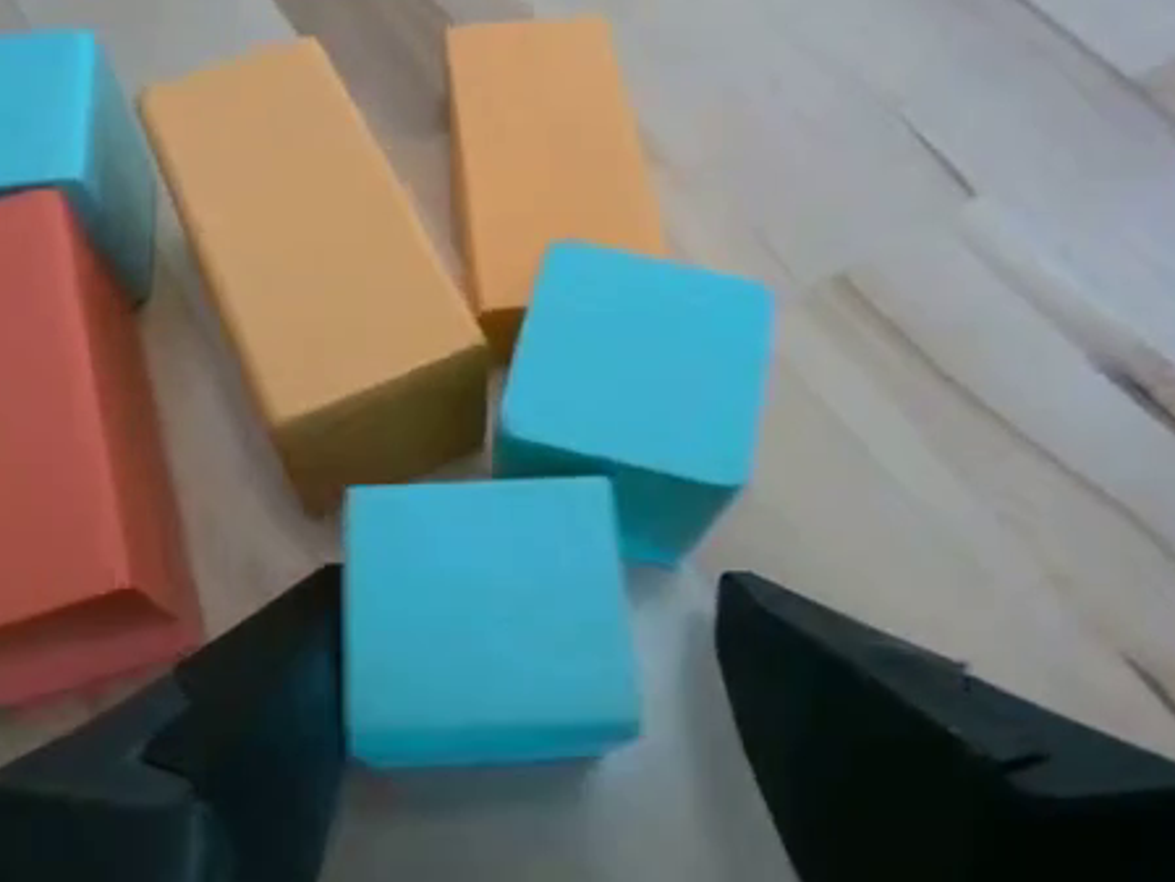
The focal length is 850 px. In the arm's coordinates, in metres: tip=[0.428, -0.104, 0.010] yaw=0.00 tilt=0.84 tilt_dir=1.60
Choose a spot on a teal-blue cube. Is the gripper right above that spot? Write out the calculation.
Teal-blue cube: pixel (485, 618)
Going straight down, the gripper lands at: (546, 603)
Error right in the picture: about -0.007 m
Error up in the picture: about -0.009 m
Picture right, in the arm's axes = (cos(yaw), sin(yaw)) = (cos(0.00), sin(0.00)) = (1.000, 0.000)
Picture up, in the arm's axes = (-sin(yaw), cos(yaw)) = (0.000, 1.000)
Move = error right * picture right + error up * picture up = -0.007 * (1.000, 0.000) + (-0.009) * (0.000, 1.000) = (-0.007, -0.009) m
Target = tip + move = (0.428, -0.104) + (-0.007, -0.009) = (0.421, -0.113) m
Distance to move = sqrt((-0.007)^2 + (-0.009)^2) = 0.011 m
Lined up (within 0.02 m)? 0.011 < 0.02, so yes
